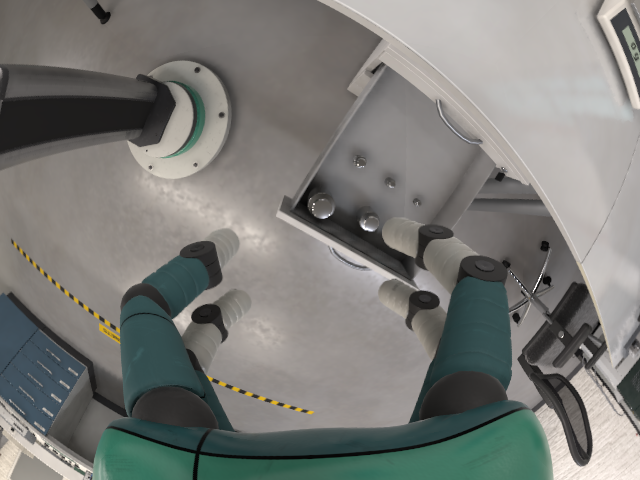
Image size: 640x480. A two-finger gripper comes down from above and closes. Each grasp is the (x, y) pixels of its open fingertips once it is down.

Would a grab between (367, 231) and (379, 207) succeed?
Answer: Yes

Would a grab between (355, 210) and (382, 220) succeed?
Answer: Yes

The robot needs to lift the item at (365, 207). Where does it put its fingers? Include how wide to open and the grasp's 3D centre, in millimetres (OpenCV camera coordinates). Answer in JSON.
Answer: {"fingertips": [[356, 226], [379, 211]], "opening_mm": 70, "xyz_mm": [123, -55, 654]}

